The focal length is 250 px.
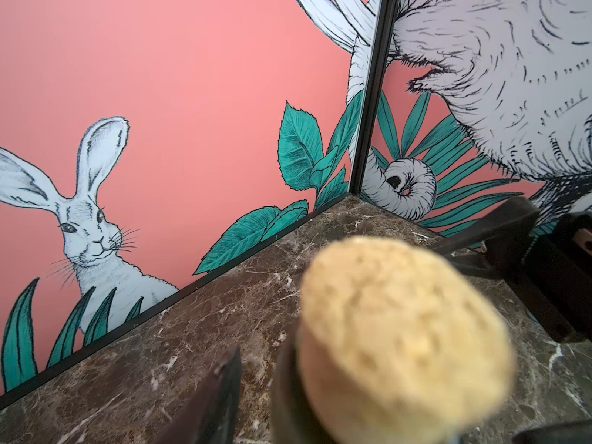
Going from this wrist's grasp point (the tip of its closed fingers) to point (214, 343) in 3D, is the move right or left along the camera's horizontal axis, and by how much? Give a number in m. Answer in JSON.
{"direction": "left", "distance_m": 0.123}

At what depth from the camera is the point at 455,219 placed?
0.65 metres

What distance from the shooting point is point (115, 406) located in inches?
12.17

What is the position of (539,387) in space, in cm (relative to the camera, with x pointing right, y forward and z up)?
(33.5, 34.6, -21.2)

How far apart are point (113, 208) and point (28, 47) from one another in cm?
17.8

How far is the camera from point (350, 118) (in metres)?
0.68

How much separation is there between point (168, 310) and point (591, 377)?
64.0cm

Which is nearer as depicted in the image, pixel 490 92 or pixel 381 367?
pixel 381 367

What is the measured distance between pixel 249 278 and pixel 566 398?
0.49m

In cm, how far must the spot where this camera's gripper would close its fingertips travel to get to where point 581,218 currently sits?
20.6

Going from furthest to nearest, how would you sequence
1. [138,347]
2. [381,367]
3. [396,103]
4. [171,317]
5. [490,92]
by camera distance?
[396,103], [490,92], [171,317], [138,347], [381,367]

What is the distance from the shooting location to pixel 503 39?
47.1 centimetres

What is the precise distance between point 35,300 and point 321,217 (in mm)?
534

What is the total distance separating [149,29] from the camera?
0.29 metres

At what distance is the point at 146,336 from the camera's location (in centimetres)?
38.1

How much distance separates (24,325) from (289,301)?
0.36 m

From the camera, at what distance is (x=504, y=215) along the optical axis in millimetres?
177

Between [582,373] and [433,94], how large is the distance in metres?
0.55

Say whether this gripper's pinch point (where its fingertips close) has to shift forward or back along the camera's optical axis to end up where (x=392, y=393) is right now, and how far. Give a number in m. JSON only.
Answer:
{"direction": "back", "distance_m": 0.022}

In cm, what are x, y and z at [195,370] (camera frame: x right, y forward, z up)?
(-13.7, 34.6, -19.0)

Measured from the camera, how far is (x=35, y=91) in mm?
250

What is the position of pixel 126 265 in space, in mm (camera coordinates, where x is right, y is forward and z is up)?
(-263, 389, -63)

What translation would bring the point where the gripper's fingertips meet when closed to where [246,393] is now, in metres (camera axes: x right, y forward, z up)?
(-0.065, 0.231, -0.159)

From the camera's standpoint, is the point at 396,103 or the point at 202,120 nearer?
the point at 202,120

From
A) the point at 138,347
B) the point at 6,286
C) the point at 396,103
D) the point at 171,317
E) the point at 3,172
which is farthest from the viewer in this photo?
the point at 396,103

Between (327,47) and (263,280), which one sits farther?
(327,47)

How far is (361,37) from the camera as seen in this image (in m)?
0.58
